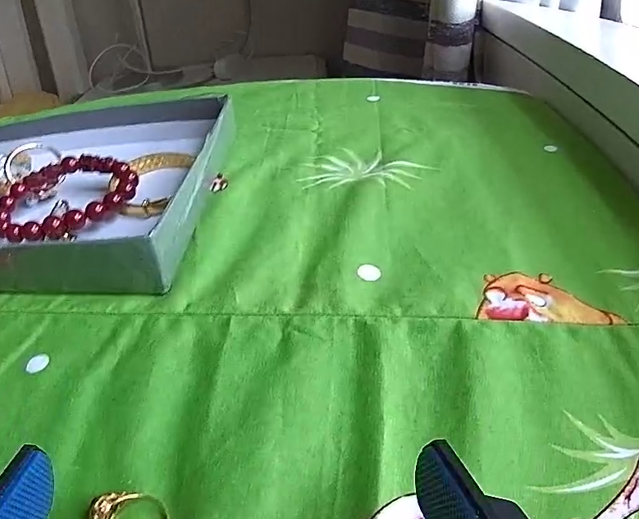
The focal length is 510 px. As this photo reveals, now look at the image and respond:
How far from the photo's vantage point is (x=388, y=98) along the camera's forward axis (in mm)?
404

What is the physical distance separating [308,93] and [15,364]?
320 millimetres

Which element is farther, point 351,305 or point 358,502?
point 351,305

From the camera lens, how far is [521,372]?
0.17 meters

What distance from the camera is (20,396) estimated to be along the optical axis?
6.53 inches

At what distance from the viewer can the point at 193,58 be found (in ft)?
3.45

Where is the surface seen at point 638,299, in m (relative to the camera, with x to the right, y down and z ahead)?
(0.152, 0.014, 0.204)

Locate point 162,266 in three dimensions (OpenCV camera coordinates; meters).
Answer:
(-0.065, 0.002, 0.204)

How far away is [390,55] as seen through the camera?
737 mm

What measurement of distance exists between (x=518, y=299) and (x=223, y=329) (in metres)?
0.12

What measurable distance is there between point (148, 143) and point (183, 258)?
0.15 m

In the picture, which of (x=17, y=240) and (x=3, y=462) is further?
(x=17, y=240)

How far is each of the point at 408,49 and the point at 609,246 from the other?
1.895 feet

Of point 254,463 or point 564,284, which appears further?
point 564,284

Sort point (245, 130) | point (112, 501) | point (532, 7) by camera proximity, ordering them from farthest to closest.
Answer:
1. point (532, 7)
2. point (245, 130)
3. point (112, 501)

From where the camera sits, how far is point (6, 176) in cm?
30.4

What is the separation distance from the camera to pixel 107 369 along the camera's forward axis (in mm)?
178

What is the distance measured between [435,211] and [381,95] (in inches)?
7.24

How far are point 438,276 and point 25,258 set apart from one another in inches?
7.25

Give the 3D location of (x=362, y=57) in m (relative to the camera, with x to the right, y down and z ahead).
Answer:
(0.076, -0.322, 0.764)

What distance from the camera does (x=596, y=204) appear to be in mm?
274

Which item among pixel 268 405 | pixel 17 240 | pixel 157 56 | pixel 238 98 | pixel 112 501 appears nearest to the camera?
pixel 112 501

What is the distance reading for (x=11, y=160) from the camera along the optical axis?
322 millimetres
